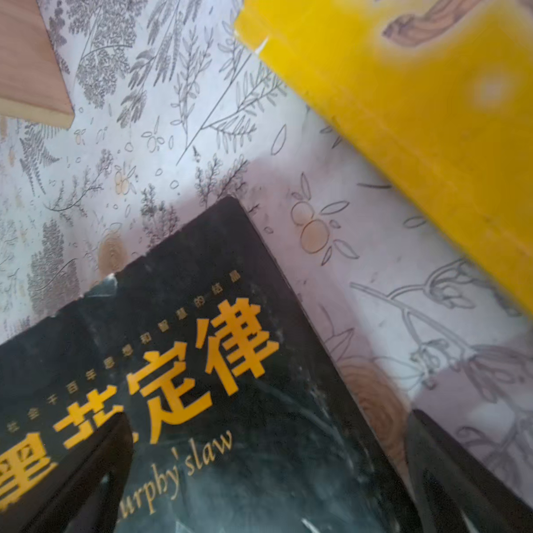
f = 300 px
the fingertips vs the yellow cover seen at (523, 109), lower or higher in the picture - lower
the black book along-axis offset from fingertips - 2.4 cm
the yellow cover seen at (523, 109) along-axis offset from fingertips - 1.5 cm
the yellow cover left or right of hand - right
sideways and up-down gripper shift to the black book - 3.1 cm left, 1.1 cm up
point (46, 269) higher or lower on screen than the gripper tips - higher
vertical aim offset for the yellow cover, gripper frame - 8.6 cm up
